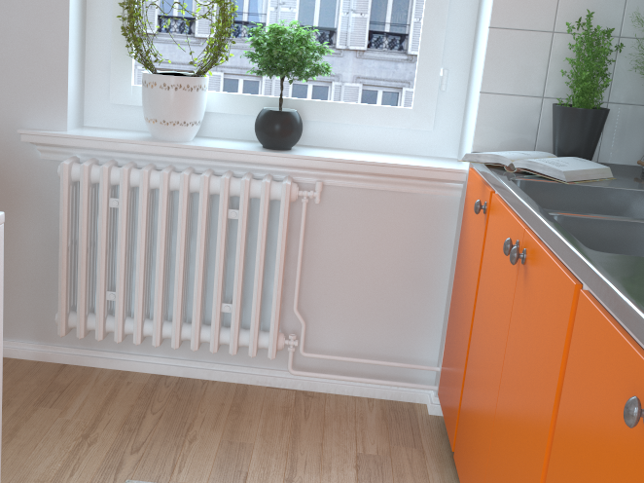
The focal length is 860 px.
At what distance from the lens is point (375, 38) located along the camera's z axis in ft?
9.30

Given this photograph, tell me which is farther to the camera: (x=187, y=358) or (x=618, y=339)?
(x=187, y=358)

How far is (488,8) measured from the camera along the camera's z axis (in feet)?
8.55

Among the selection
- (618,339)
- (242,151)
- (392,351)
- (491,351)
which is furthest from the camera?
(392,351)

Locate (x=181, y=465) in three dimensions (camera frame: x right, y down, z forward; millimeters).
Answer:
(-386, 617, 2340)

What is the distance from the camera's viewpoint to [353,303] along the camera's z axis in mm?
2870

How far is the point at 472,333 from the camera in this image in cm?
233

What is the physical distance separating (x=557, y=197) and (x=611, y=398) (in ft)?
3.46

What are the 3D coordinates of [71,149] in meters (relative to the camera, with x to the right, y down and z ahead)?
(-0.81, -0.30, 2.76)

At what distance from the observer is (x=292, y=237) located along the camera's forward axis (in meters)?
2.82

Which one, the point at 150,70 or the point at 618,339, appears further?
the point at 150,70

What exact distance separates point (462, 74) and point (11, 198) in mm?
1548

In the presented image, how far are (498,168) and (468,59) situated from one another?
0.66 metres

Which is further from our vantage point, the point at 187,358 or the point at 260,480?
the point at 187,358

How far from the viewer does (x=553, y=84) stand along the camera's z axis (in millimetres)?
2605

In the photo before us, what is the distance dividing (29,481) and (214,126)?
1323 millimetres

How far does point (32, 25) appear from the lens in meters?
2.68

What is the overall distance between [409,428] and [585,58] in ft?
3.96

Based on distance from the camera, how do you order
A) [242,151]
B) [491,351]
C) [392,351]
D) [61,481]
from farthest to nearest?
[392,351] > [242,151] > [61,481] > [491,351]

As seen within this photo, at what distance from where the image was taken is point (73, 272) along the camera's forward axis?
9.23ft

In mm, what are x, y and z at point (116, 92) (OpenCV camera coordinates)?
(-697, -503, 2885)

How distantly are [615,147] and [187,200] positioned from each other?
1.30 metres

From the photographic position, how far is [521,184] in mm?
2200
